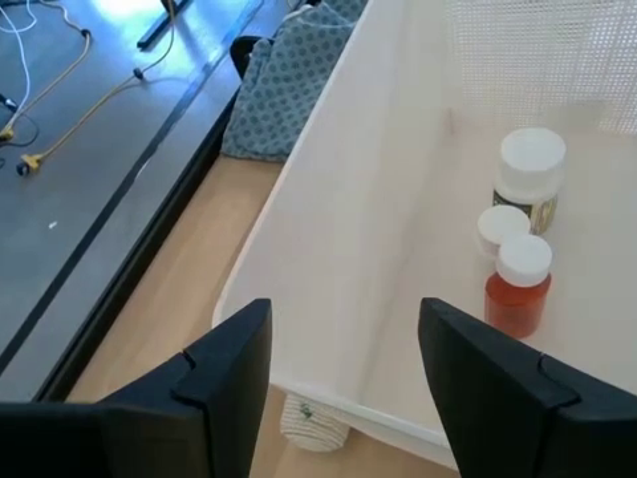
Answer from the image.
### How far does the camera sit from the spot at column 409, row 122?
Looks like 36.8 centimeters.

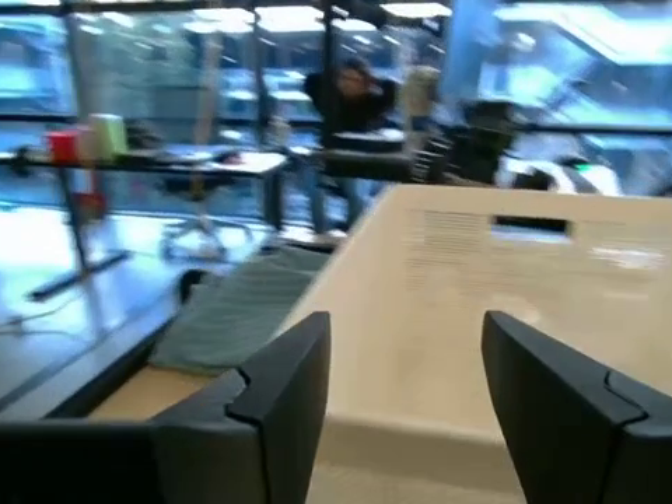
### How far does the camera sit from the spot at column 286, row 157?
Looks like 225.2 centimeters.

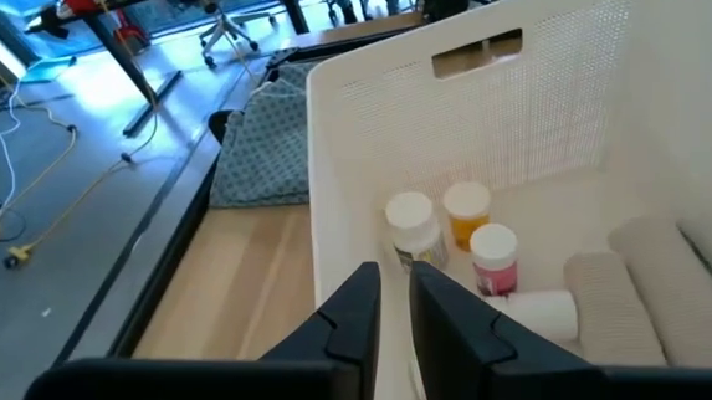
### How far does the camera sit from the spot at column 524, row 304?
Looks like 34.9 centimeters.

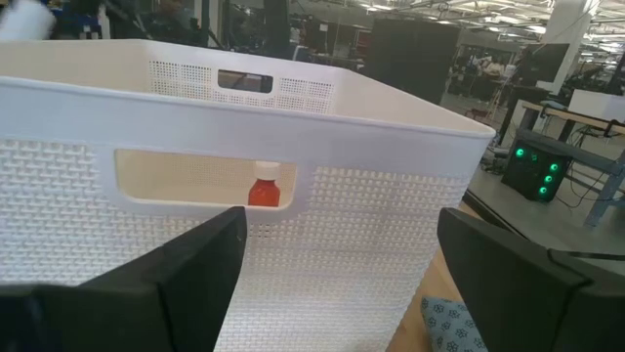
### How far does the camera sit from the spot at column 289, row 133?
Looks like 12.5 centimeters.

